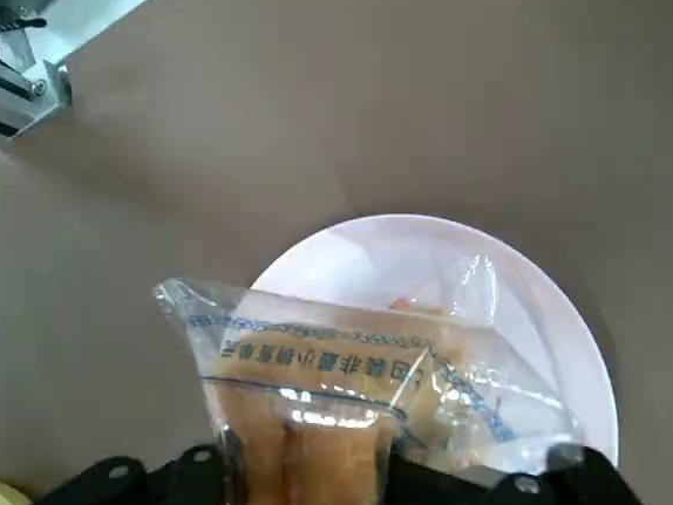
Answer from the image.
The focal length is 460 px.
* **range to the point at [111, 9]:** 30.5 centimetres.
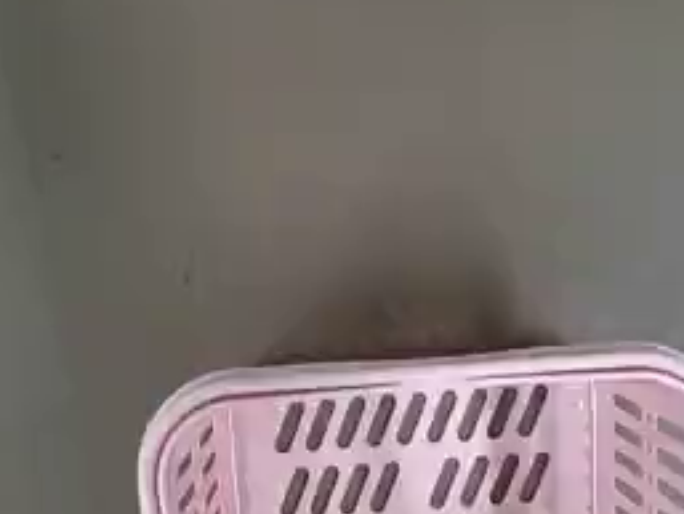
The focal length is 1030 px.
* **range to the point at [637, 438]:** 55.0 centimetres.
